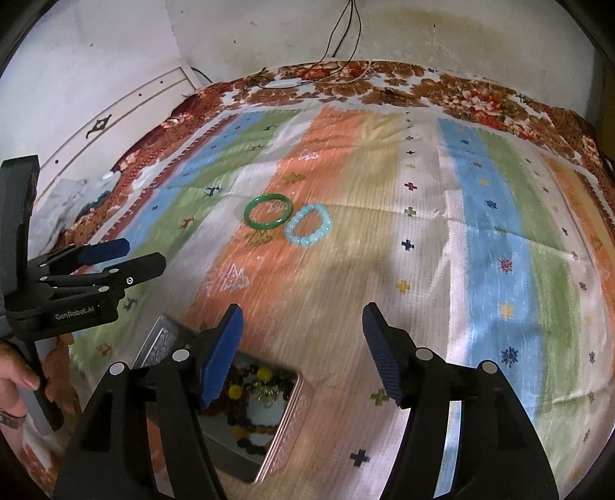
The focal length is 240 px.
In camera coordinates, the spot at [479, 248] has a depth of 9.6 inches.
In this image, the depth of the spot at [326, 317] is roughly 9.1 inches.
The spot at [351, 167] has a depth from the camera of 15.0 inches.
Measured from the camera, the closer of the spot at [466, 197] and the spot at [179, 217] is the spot at [466, 197].
